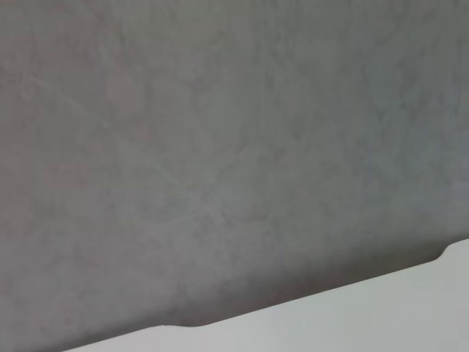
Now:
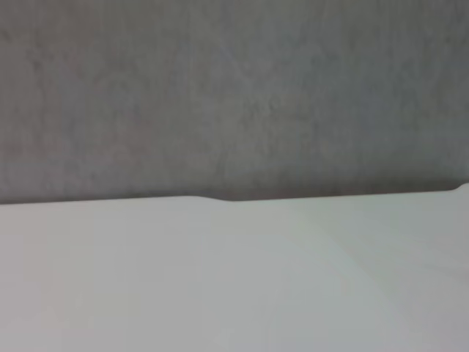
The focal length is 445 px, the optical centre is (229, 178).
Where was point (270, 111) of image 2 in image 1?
[223, 220]
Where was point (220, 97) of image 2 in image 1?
[166, 219]
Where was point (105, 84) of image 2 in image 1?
[34, 235]
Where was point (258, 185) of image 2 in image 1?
[226, 295]
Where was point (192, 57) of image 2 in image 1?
[126, 187]
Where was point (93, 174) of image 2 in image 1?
[41, 326]
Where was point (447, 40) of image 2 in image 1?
[400, 110]
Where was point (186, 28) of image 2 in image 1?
[113, 160]
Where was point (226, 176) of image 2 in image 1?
[189, 293]
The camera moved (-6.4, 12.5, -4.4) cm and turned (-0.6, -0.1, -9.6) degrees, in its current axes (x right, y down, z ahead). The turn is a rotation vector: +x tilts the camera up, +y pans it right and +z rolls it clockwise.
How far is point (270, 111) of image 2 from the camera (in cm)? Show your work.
Match in image 1: (223, 220)
Lens distortion: small
With the camera's turn undone = (223, 220) rotated by (0.6, 0.1, 9.6) degrees = (217, 214)
Parallax in y = 214 - 111 = 103 px
Pixels from centre = 214 - 178 = 36 px
Depth = (focal length * move down - pixels from centre * move ahead) / parallax = (445 * 12.5 - 36 * (-4.4)) / 103 = (5562.5 - (-158.4)) / 103 = 5720.9 / 103 = 55.5 cm
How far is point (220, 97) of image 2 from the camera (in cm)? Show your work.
Match in image 1: (166, 219)
Lens distortion: small
With the camera's turn undone = (166, 219) rotated by (0.6, 0.1, 9.6) degrees = (161, 203)
Parallax in y = 203 - 97 = 106 px
Pixels from centre = 203 - 178 = 25 px
Depth = (focal length * move down - pixels from centre * move ahead) / parallax = (445 * 12.5 - 25 * (-4.4)) / 106 = (5562.5 - (-110)) / 106 = 5672.5 / 106 = 53.5 cm
